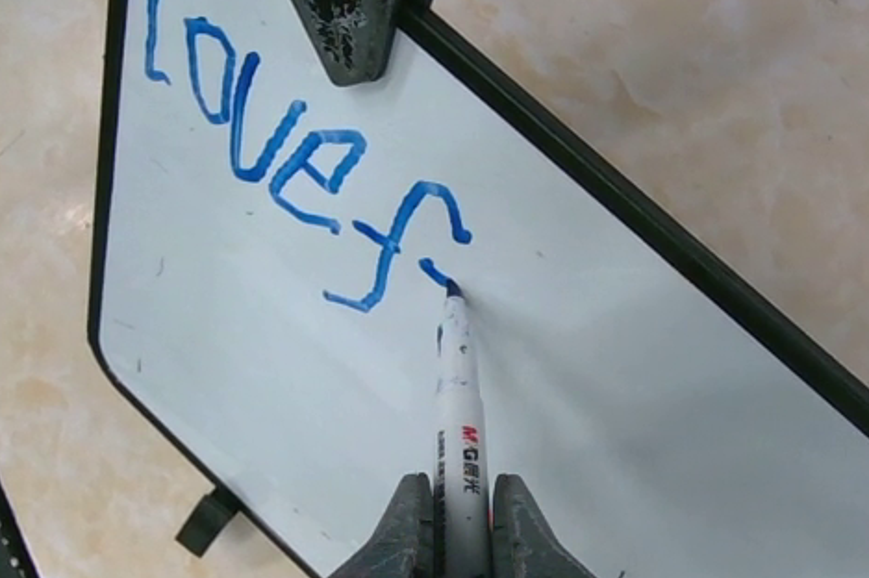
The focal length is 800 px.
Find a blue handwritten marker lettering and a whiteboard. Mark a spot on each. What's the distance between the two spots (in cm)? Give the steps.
Blue handwritten marker lettering: pixel (197, 28), depth ≈ 18.6 cm
Whiteboard: pixel (306, 191), depth ≈ 19.5 cm
Difference in the image plane ≈ 4.3 cm
Depth difference = 19.5 − 18.6 = 0.9 cm
Distance = √(difference in the image plane² + depth difference²) = √(4.3² + 0.9²) = 4.4 cm
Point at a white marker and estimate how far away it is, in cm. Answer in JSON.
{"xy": [458, 449], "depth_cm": 14.6}
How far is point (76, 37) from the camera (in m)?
0.337
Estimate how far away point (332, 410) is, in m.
0.239
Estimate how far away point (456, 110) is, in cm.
15.8
